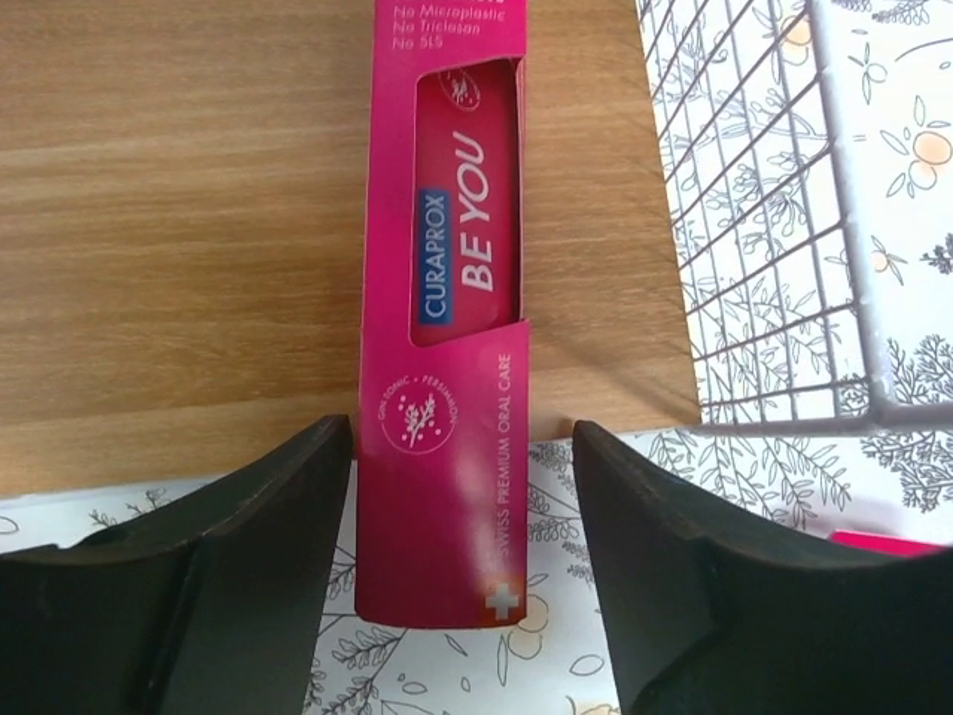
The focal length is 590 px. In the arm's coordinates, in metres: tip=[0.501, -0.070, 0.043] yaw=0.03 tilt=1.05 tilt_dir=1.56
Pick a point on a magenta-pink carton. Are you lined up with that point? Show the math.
Magenta-pink carton: pixel (444, 298)
Where the gripper would land if lowered vertically: (459, 433)
Gap right in the image ≈ -0.005 m
Gap up in the image ≈ 0.029 m
Image right, in the arm's axes = (cos(yaw), sin(yaw)) = (cos(0.03), sin(0.03)) = (1.000, 0.030)
Image up, in the arm's axes = (-sin(yaw), cos(yaw)) = (-0.030, 1.000)
Move = gap right * image right + gap up * image up = -0.005 * (1.000, 0.030) + 0.029 * (-0.030, 1.000) = (-0.006, 0.029) m
New position = tip + move = (0.501, -0.070) + (-0.006, 0.029) = (0.495, -0.041) m
Length of the move = sqrt((-0.006)^2 + 0.029^2) = 0.030 m
Lined up (within 0.02 m)? 0.030 >= 0.02, so no
